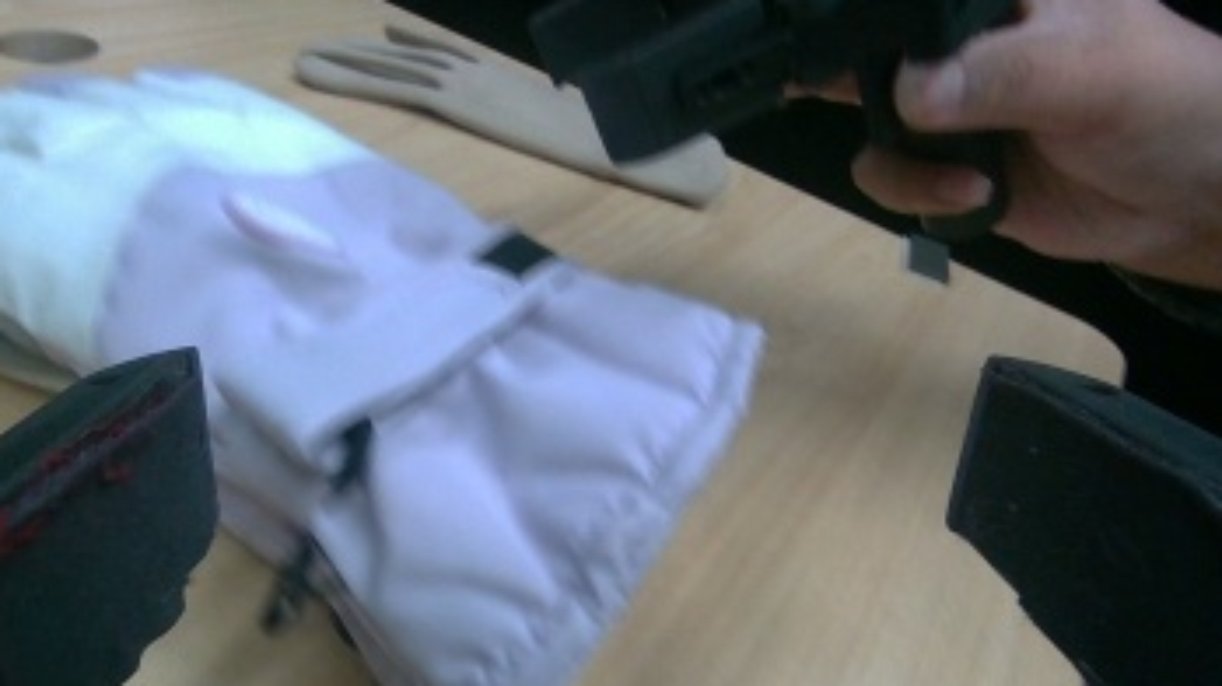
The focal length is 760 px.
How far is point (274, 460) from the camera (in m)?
0.148
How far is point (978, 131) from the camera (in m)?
0.206
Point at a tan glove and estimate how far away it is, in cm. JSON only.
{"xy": [414, 71], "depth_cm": 42.2}
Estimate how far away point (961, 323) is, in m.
0.350
